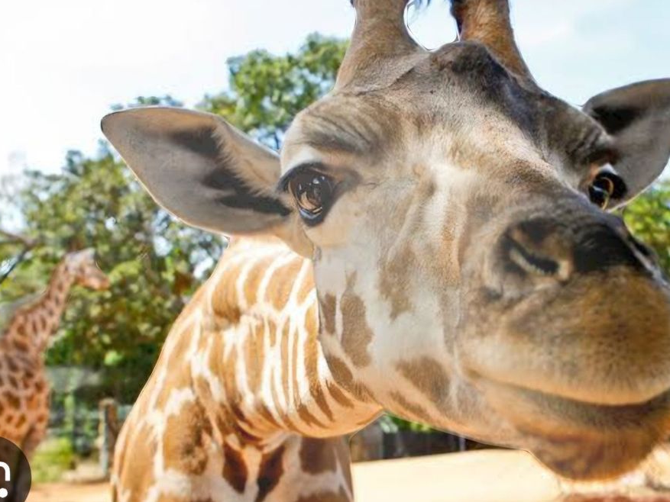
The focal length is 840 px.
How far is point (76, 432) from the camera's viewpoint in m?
21.5

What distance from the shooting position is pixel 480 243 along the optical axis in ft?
5.04

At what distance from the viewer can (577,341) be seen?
1321 millimetres

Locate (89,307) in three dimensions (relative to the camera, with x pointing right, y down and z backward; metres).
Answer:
(-5.58, 1.29, -19.34)

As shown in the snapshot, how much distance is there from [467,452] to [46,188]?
11779 millimetres

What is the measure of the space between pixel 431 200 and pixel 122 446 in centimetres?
202

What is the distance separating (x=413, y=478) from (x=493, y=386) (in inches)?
557

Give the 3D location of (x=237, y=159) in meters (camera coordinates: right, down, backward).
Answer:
(-0.27, -0.26, -2.40)

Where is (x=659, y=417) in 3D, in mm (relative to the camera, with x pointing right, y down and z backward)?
(538, 277, -1380)

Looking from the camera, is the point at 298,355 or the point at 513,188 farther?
the point at 298,355

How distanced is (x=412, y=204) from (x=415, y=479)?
547 inches

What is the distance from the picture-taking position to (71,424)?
70.6 ft

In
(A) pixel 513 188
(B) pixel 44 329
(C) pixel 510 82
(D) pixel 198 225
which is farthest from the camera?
(B) pixel 44 329

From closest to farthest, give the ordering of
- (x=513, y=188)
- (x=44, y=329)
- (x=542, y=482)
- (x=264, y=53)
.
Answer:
1. (x=513, y=188)
2. (x=44, y=329)
3. (x=542, y=482)
4. (x=264, y=53)

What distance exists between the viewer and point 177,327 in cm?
344

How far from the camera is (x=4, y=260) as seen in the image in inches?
577

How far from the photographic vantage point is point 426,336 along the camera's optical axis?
1.70 meters

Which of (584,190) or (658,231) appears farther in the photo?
(658,231)

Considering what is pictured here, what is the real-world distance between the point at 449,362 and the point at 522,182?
37 cm

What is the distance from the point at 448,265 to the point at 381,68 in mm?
696

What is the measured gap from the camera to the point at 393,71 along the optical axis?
2.06m

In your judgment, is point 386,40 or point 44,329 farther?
point 44,329

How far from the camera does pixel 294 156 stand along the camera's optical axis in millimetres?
2046
